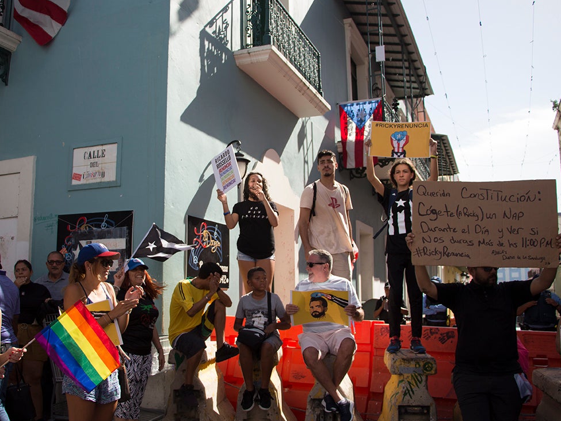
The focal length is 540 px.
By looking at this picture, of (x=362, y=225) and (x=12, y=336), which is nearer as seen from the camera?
(x=12, y=336)

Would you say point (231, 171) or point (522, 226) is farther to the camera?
point (231, 171)

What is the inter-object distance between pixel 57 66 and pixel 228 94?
2396mm

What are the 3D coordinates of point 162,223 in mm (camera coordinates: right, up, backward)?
(-1393, -156, -6353)

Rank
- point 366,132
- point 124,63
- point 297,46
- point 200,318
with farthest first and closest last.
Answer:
point 366,132 > point 297,46 > point 124,63 > point 200,318

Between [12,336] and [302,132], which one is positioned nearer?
[12,336]

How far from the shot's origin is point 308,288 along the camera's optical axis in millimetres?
5069

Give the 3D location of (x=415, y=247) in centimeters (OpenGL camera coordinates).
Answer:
(97, -27, -397)

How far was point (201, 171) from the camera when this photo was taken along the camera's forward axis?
7.24 meters

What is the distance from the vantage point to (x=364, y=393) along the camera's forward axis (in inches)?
229

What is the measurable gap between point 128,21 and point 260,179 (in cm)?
275

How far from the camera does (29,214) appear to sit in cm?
705

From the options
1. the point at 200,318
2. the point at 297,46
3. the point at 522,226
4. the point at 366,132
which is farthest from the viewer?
the point at 366,132

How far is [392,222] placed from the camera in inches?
197

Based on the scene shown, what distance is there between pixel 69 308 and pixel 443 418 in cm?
396

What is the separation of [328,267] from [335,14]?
968cm

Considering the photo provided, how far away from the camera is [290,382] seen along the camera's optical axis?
5968mm

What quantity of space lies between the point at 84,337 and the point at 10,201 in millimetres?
4566

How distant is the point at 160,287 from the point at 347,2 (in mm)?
10770

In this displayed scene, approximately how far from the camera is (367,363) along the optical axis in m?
5.97

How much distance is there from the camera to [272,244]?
640cm

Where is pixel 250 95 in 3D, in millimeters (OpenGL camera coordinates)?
(-494, 1845, -8751)

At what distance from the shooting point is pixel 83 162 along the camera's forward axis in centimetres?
686
